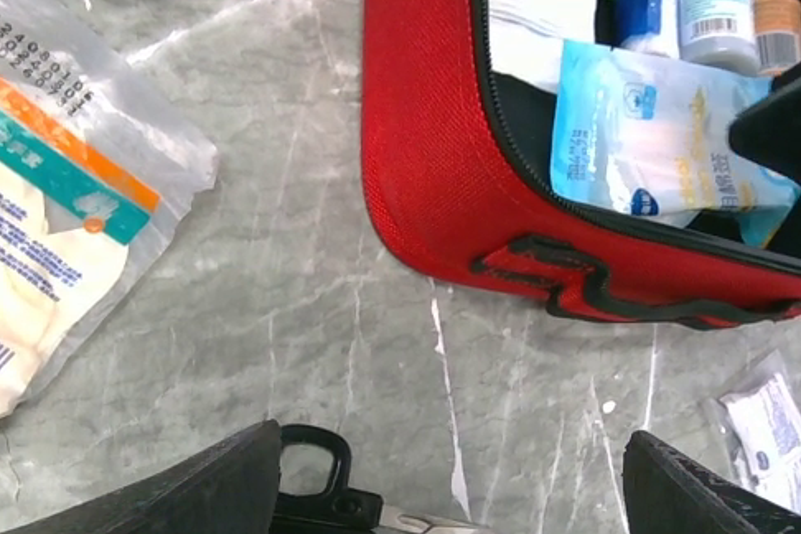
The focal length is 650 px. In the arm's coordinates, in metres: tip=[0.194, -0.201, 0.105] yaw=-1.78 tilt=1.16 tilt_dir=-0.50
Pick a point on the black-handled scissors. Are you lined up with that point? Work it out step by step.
Black-handled scissors: pixel (333, 524)
Where the gripper would land, going straight down: (311, 455)
Error right in the picture ≈ 0.008 m
Error up in the picture ≈ -0.024 m
Picture right, in the arm's axes = (cos(yaw), sin(yaw)) = (cos(-1.78), sin(-1.78)) = (-0.208, -0.978)
Picture up, in the arm's axes = (-sin(yaw), cos(yaw)) = (0.978, -0.208)
Move = error right * picture right + error up * picture up = 0.008 * (-0.208, -0.978) + (-0.024) * (0.978, -0.208) = (-0.025, -0.003) m
Target = tip + move = (0.194, -0.201) + (-0.025, -0.003) = (0.169, -0.204) m
Distance to move = sqrt((-0.025)^2 + (-0.003)^2) = 0.025 m
Lined up (within 0.02 m)? 0.025 >= 0.02, so no
